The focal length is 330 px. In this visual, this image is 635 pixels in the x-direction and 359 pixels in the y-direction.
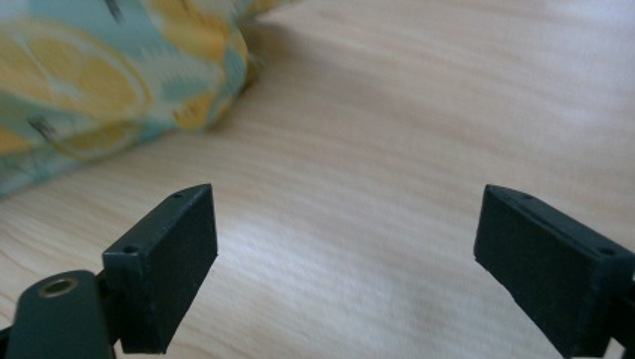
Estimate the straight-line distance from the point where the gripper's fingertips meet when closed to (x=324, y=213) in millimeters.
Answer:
35

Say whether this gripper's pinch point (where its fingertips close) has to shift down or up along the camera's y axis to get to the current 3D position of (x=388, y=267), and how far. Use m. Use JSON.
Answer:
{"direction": "down", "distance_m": 0.029}

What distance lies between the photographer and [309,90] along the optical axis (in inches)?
7.28

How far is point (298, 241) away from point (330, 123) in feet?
0.218

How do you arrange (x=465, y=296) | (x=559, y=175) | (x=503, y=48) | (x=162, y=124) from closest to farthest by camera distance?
(x=465, y=296)
(x=559, y=175)
(x=162, y=124)
(x=503, y=48)

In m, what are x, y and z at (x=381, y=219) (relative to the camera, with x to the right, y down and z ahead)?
(0.028, 0.018, 0.143)

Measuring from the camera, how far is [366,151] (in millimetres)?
161

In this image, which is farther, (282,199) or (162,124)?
(162,124)

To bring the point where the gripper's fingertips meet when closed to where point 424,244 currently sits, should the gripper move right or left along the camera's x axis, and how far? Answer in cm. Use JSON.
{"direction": "right", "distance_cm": 3.6}

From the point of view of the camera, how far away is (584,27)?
0.199 metres

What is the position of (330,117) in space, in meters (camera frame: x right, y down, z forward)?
(0.007, -0.033, 0.174)

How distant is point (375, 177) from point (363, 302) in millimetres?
57

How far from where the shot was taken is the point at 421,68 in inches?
7.44

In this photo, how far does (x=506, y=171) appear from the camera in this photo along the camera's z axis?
0.151 m

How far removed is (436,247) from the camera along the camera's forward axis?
13.5 centimetres

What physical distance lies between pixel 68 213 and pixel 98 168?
0.026 metres

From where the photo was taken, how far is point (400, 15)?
215 mm

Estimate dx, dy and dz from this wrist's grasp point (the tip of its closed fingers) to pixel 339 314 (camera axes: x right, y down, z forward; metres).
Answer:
(0.000, 0.045, 0.011)

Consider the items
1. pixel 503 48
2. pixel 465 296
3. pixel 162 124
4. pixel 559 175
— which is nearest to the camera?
pixel 465 296

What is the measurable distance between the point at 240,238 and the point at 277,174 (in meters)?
0.036

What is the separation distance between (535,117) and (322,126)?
0.110 m

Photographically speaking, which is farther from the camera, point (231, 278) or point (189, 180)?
point (189, 180)

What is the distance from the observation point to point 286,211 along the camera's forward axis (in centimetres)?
14.7

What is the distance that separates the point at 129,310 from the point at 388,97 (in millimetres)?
155

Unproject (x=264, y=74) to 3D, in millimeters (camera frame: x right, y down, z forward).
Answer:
(-31, -63, 195)

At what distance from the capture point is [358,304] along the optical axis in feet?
0.411

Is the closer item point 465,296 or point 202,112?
point 465,296
